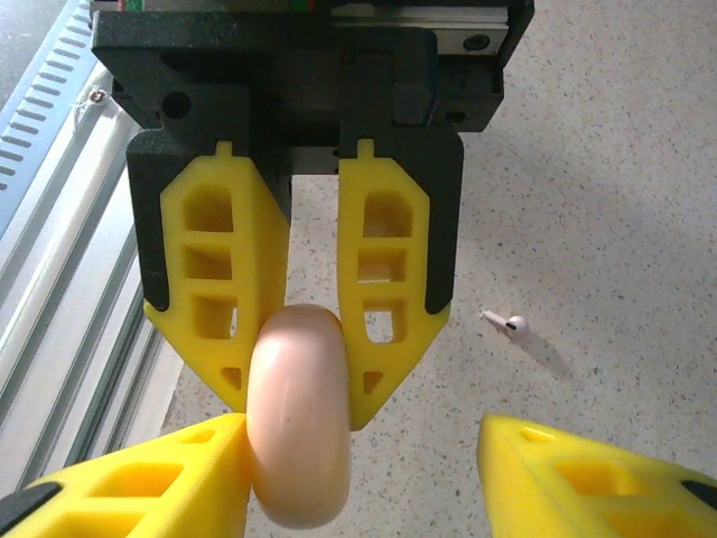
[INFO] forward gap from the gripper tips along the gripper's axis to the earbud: 18.7 centimeters
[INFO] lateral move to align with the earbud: right by 10.4 centimeters
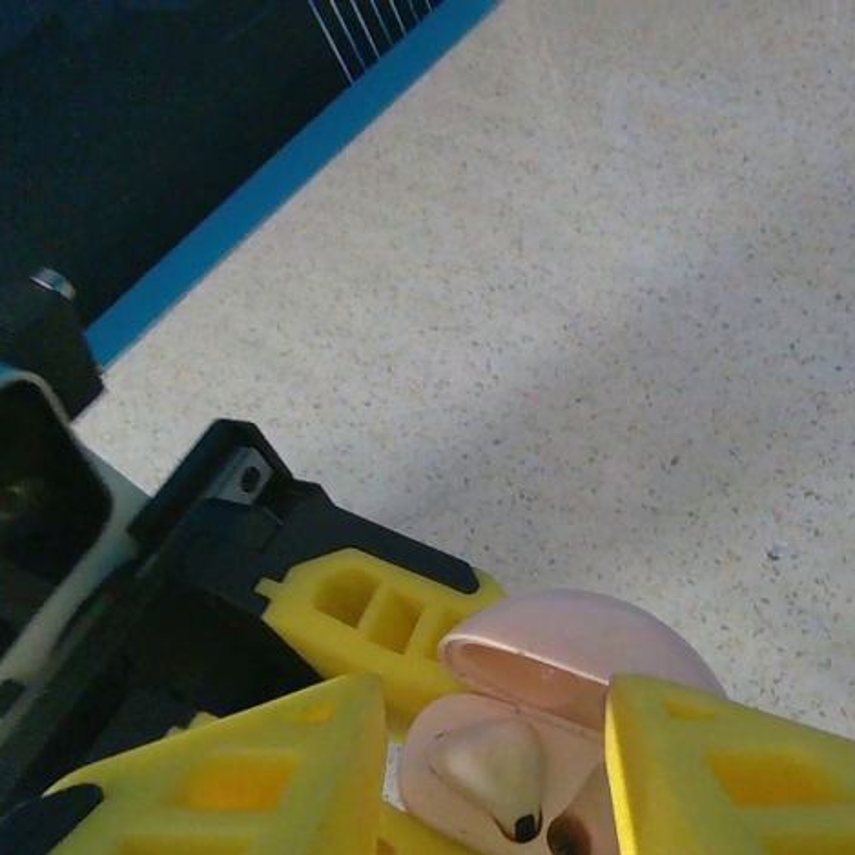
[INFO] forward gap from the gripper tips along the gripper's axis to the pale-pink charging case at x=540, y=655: 0.9 centimeters
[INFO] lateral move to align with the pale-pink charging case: right by 0.7 centimeters
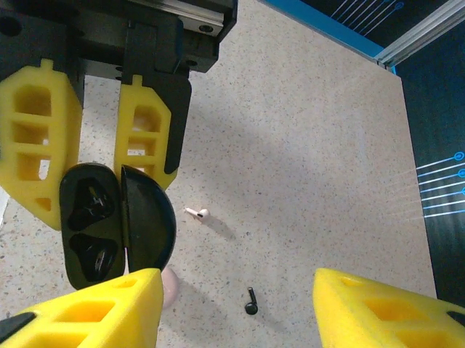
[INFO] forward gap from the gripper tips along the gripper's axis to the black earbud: 18.4 centimeters
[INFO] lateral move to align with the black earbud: right by 2.0 centimeters
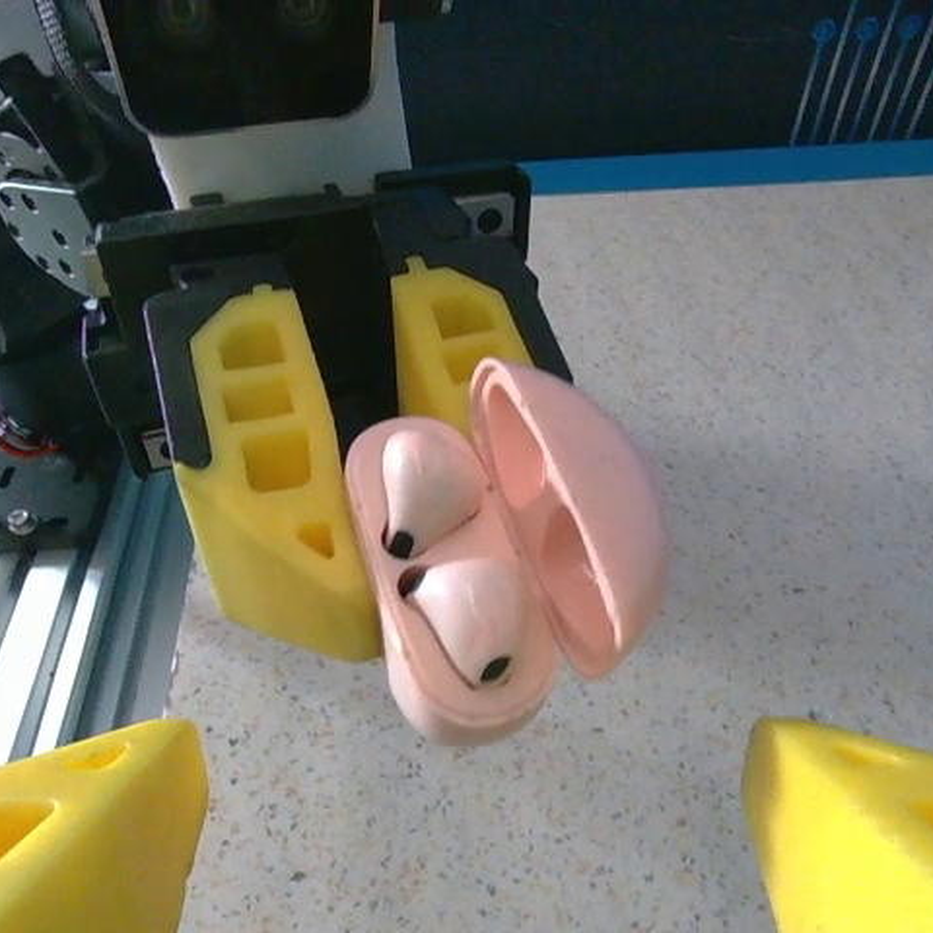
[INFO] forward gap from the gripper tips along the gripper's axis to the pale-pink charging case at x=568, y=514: 2.0 centimeters
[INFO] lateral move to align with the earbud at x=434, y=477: left by 0.5 centimeters
